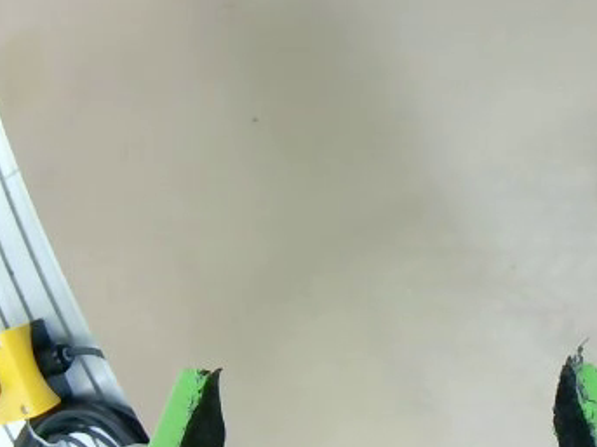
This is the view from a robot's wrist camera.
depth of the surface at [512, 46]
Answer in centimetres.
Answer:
~30.3 cm
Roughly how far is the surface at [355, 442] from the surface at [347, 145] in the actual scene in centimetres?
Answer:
~16.2 cm
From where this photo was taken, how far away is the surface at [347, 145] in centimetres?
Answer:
~32.1 cm
